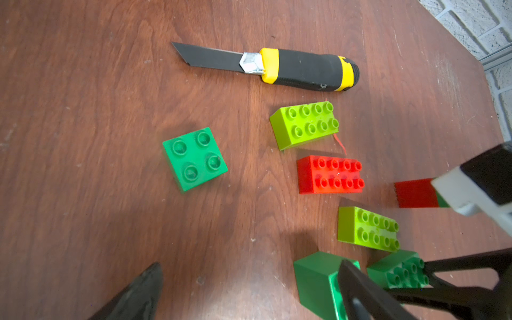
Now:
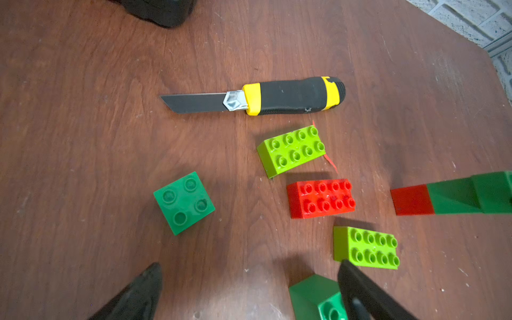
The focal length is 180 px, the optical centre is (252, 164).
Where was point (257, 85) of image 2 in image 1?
[275, 50]
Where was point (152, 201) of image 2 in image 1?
[158, 156]
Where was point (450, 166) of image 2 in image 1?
[444, 165]
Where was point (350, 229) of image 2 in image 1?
[357, 209]
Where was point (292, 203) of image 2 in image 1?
[302, 177]
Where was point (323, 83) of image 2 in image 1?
[339, 62]
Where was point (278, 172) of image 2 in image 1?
[292, 142]
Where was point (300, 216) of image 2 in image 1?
[311, 190]
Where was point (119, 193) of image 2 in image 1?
[122, 142]
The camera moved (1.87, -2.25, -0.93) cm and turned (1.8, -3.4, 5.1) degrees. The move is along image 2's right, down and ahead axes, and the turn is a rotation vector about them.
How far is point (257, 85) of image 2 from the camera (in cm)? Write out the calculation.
In image 1: (275, 50)
Lens distortion: small, but non-square pixels can throw off triangulation
Estimated depth ≈ 18.0 cm
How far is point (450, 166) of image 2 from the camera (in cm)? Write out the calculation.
In image 1: (444, 165)
Lens distortion: small
Without the rotation = (444, 165) rotated by (-1.8, 3.4, -5.1) degrees = (468, 152)
Parallax in x = 468 − 450 = 18 px
Pixels from centre = 468 − 252 = 216 px
Depth = (focal length × move right − pixels from centre × move ahead) / parallax = (180 × 1.87 − 216 × (-0.93)) / 18 = (336.6 − (-200.88)) / 18 = 537.48 / 18 = 29.9 cm
